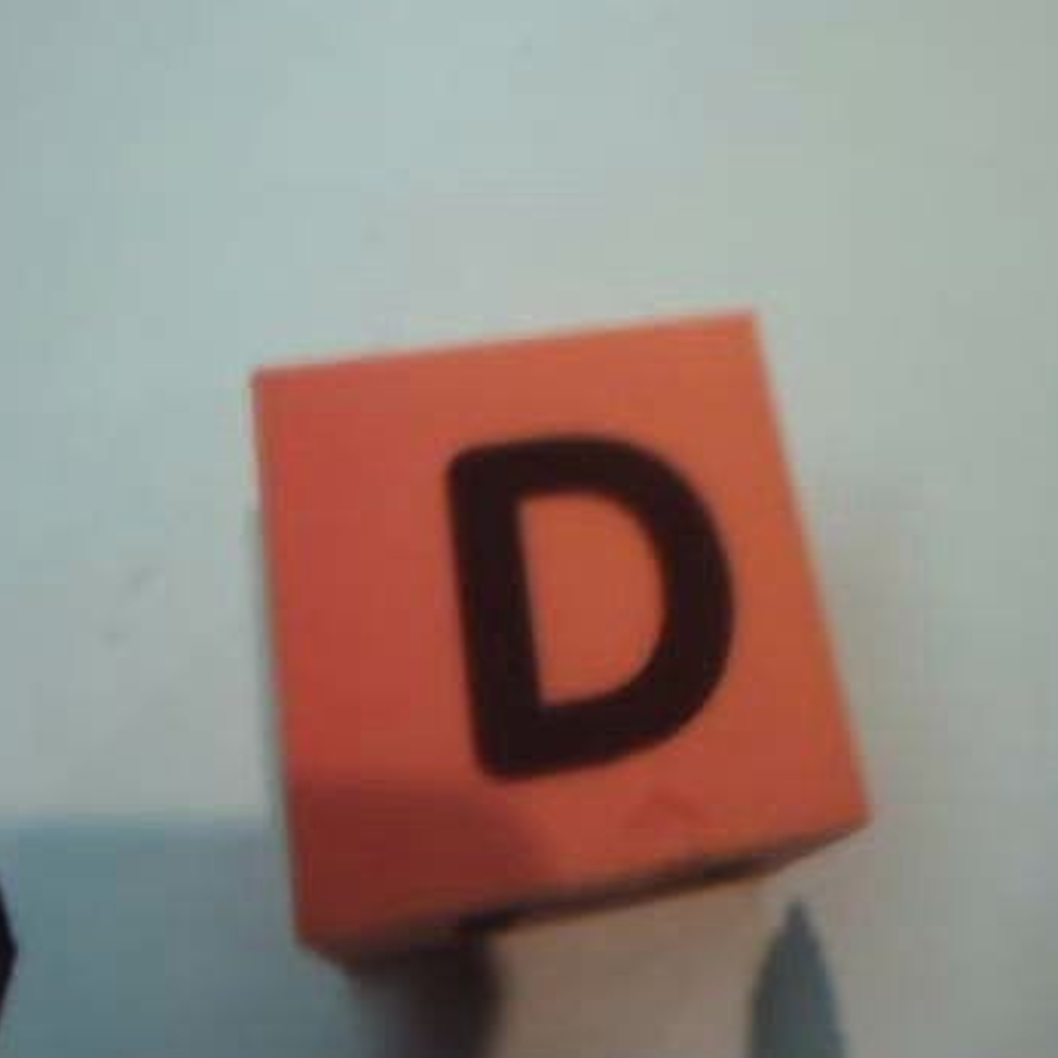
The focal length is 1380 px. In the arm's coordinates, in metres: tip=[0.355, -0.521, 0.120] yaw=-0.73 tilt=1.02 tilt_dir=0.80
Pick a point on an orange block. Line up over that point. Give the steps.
Orange block: pixel (554, 671)
Going straight down, the gripper lands at: (545, 1017)
Offset right in the picture ≈ -0.001 m
Offset up in the picture ≈ 0.023 m
Picture right, in the arm's axes = (cos(yaw), sin(yaw)) = (cos(-0.73), sin(-0.73)) = (0.745, -0.667)
Picture up, in the arm's axes = (-sin(yaw), cos(yaw)) = (0.667, 0.745)
Move = offset right × picture right + offset up × picture up = -0.001 × (0.745, -0.667) + 0.023 × (0.667, 0.745) = (0.015, 0.018) m
Target = tip + move = (0.355, -0.521) + (0.015, 0.018) = (0.370, -0.503) m
Distance to move = √(0.015² + 0.018²) = 0.023 m
Lined up before moving (within 0.02 m)? 0.023 ≥ 0.02, so no
